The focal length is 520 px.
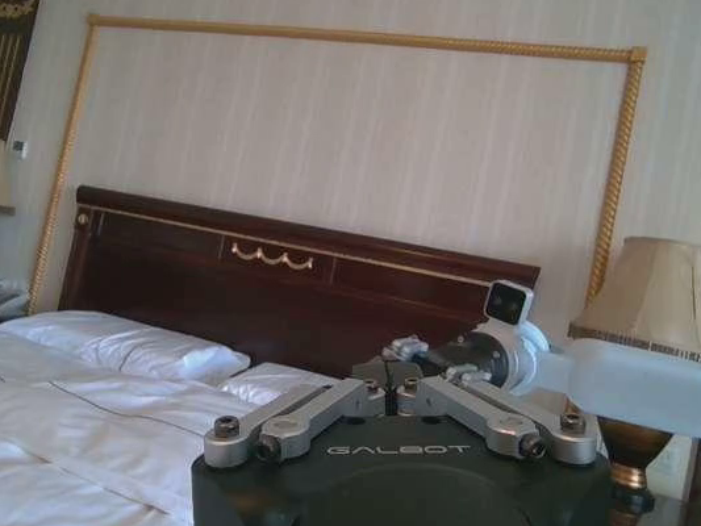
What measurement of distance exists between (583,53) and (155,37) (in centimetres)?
180.5

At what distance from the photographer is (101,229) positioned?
225.2cm

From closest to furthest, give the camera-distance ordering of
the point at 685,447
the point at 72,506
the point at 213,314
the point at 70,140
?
the point at 72,506 < the point at 685,447 < the point at 213,314 < the point at 70,140

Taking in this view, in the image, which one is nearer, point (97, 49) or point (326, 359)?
point (326, 359)

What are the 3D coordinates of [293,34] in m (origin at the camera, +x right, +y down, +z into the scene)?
(-0.234, -0.948, 2.130)

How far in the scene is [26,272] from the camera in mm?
2421

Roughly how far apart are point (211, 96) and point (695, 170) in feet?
6.100

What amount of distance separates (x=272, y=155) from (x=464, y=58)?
83.8cm

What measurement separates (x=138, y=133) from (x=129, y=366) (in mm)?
1125

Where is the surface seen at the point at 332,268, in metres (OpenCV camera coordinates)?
(-0.068, 0.022, 1.950)

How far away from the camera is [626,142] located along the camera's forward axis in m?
1.746

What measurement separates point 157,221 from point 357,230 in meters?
0.859

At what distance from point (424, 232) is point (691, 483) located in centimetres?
117.2

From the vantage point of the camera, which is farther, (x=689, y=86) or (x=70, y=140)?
(x=70, y=140)

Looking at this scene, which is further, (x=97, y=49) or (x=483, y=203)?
(x=97, y=49)

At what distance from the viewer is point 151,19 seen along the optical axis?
2335mm

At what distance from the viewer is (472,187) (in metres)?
1.888

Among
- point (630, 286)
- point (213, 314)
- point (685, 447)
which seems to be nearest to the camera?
point (630, 286)

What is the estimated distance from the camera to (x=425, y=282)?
1.848 meters

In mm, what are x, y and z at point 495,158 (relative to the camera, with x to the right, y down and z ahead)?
(527, -381, 1875)

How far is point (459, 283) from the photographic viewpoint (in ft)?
5.947

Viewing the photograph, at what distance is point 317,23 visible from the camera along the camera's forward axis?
6.927 ft

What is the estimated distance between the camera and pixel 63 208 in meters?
2.380
